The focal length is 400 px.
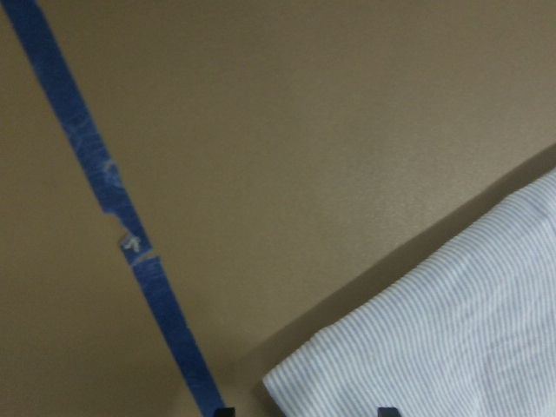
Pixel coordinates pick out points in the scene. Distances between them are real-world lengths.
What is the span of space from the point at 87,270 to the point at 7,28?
0.082 meters

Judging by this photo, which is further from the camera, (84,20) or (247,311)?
(247,311)

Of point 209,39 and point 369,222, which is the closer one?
point 209,39

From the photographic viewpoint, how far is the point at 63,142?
13.5cm

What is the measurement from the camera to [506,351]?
0.654ft

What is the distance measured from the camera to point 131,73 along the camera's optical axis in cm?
13.9

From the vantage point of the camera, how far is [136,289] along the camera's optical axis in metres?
0.151

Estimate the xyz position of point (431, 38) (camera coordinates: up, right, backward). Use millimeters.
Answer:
(75, 66, -175)

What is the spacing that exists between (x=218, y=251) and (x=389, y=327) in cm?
8.0

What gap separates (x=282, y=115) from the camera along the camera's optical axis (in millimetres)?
159

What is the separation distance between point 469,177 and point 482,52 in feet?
0.188

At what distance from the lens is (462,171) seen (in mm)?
192

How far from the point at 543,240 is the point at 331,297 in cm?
10.3

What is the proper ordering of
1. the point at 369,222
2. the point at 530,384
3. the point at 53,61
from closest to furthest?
1. the point at 53,61
2. the point at 369,222
3. the point at 530,384

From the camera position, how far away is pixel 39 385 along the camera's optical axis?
0.145 m

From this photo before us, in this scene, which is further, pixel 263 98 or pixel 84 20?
pixel 263 98

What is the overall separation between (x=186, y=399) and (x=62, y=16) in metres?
0.147

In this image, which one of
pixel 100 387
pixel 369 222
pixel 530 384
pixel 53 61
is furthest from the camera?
pixel 530 384

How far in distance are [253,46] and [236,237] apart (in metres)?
0.073

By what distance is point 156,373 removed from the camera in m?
0.158

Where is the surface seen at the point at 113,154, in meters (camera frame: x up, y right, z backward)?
(0.020, -0.058, -0.141)

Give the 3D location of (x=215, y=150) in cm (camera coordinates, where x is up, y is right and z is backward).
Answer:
(2.3, -2.4, -15.2)

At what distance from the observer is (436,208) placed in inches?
7.49
